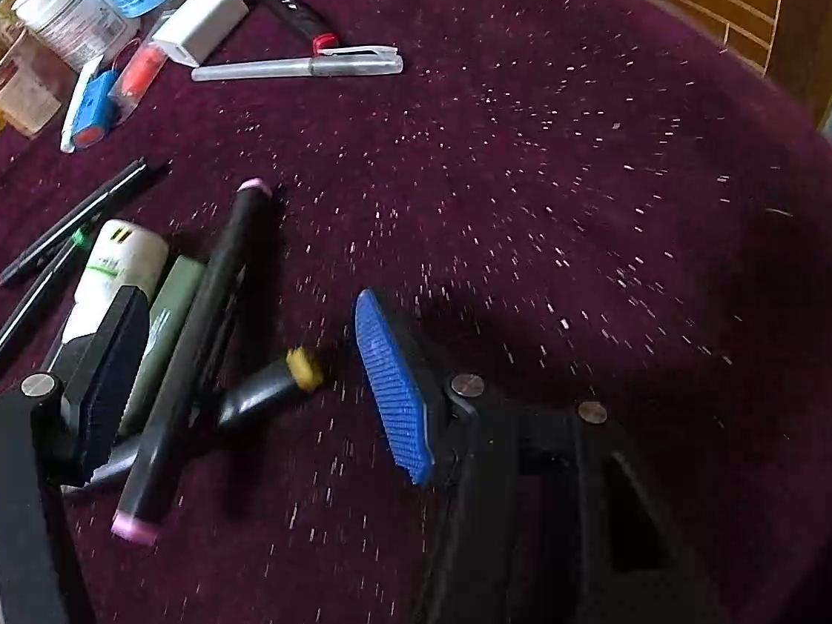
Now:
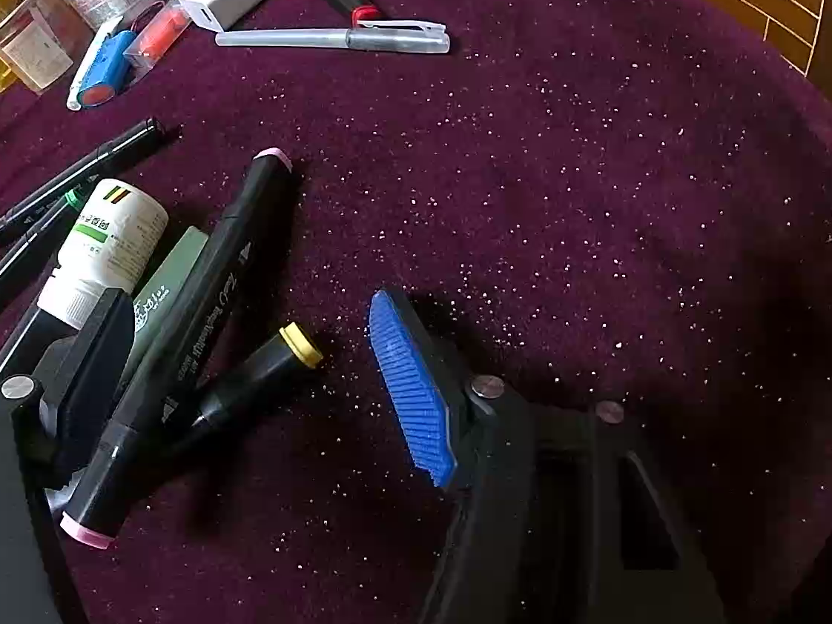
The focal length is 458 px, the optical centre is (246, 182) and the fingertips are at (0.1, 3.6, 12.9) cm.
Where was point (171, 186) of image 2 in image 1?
[168, 219]
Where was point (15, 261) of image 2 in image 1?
[35, 300]
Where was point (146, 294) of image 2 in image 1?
[157, 313]
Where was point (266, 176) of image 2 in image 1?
[250, 207]
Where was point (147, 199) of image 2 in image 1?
[148, 234]
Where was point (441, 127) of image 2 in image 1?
[398, 144]
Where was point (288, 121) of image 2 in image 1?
[264, 150]
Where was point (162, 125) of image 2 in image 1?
[152, 163]
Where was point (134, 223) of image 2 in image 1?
[140, 257]
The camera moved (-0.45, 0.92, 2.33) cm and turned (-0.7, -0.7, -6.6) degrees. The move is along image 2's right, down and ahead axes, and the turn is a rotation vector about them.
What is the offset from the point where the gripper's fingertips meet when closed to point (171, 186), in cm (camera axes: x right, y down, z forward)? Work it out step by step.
Same point in image 1: (168, 219)
Lens distortion: small
Without the rotation = (168, 219) rotated by (0.7, 0.7, 6.6) degrees = (170, 204)
Shift in y = 204 − 186 = 18 px
Pixels from centre = 204 − 182 = 22 px
Depth = (focal length × move down − pixels from centre × move ahead) ÷ shift = (458 × 0.92 − 22 × 2.33) ÷ 18 = (421.36 − 51.26) ÷ 18 = 370.1 ÷ 18 = 20.6 cm
Right of the camera = (x − centre x) × depth ÷ focal length = (171 − 246) × 20.6 ÷ 458 = -3.4 cm
Down from the camera = (y − centre y) × depth ÷ focal length = (186 − 182) × 20.6 ÷ 458 = 0.2 cm
Offset = (right, down, depth) − fingertips = (-3.4, 0.2, 20.6) − (0.1, 3.6, 12.9) = (-3.5, -3.4, 7.7) cm
Would closing now pinch that exact spot? no
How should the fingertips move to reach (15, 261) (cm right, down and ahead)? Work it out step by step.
Same point in image 1: (35, 300)
Lens distortion: too large to triangulate
Estimated depth ≈ 21.6 cm
Right of the camera ≈ -12.1 cm
Down from the camera ≈ 4.1 cm
Offset = (right, down, depth) − fingertips = (-12.1, 4.1, 21.6) − (0.1, 3.6, 12.9) = (-12.2, 0.5, 8.7) cm
Would closing now pinch that exact spot? no
